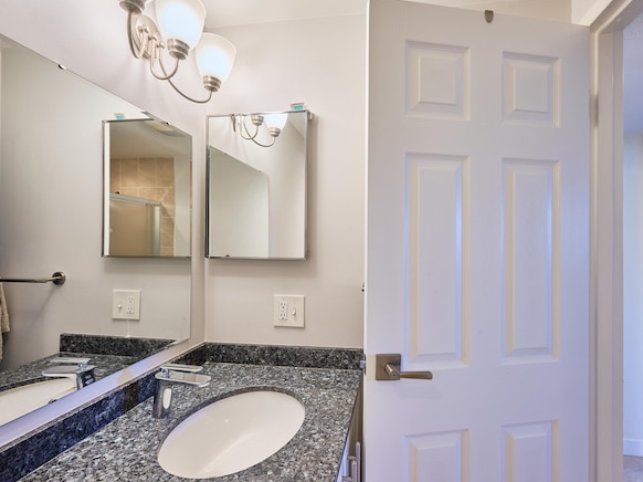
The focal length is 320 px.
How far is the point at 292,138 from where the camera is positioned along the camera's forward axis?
1320 millimetres

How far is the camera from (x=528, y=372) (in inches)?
40.6

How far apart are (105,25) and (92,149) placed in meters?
0.36

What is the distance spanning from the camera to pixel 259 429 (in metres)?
1.07

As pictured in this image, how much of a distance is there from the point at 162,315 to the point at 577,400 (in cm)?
141

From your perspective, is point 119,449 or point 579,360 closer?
point 119,449

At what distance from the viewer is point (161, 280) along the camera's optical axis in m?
1.13

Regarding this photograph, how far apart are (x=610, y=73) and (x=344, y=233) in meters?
1.04

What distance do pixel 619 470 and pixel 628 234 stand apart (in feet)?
6.16

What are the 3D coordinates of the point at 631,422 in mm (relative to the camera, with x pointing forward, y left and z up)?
(2297, -2158, -1268)

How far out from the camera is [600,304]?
3.53 ft

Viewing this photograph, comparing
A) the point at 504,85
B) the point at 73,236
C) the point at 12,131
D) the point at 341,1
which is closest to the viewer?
the point at 12,131

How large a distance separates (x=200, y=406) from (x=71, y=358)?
0.38 metres

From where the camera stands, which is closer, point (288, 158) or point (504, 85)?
point (504, 85)

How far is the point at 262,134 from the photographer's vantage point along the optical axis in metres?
1.34

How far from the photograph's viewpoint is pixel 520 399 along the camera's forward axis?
1024 mm

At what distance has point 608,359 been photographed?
1.07 m

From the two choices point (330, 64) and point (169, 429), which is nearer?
point (169, 429)

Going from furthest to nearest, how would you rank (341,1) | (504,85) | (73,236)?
(341,1) → (504,85) → (73,236)

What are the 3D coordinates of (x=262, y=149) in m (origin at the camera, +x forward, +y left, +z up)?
(1.34, 0.25, 0.38)

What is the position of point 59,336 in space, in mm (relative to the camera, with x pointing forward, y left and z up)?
(768, 648, -236)

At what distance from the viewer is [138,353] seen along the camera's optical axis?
39.6 inches

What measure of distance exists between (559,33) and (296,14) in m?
0.95
